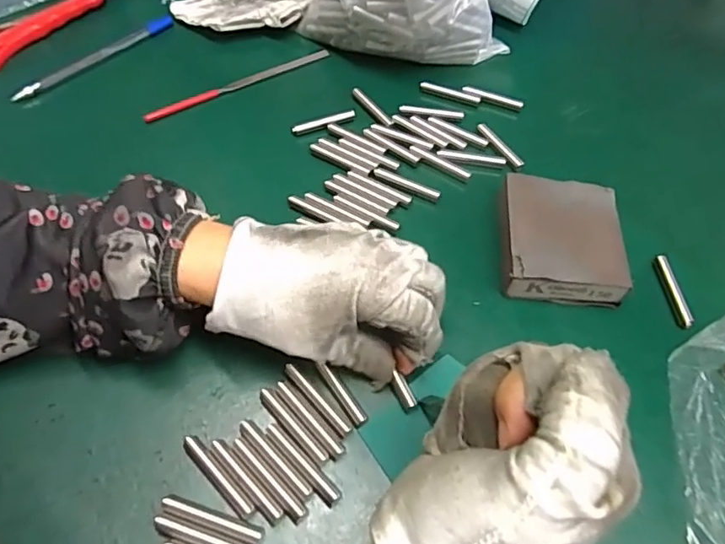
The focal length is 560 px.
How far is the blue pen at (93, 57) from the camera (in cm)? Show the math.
Edges: (12, 102), (172, 18)
True size across the line of sight ~ 14.3 cm
Apparent size = sqrt((172 - 12)**2 + (102 - 18)**2) = 181 px
Distance = focal length * true size / apparent size = 560 * 14.3 / 181 = 44.2 cm
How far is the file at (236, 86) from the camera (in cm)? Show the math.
Edges: (143, 120), (328, 52)
True size across the line of sight ~ 15.2 cm
Apparent size = sqrt((328 - 143)**2 + (120 - 52)**2) = 197 px
Distance = focal length * true size / apparent size = 560 * 15.2 / 197 = 43.2 cm
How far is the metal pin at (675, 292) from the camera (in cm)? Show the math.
Edges: (656, 255), (688, 329)
True size across the line of sight ~ 4.9 cm
Apparent size = sqrt((688 - 656)**2 + (329 - 255)**2) = 81 px
Distance = focal length * true size / apparent size = 560 * 4.9 / 81 = 33.9 cm
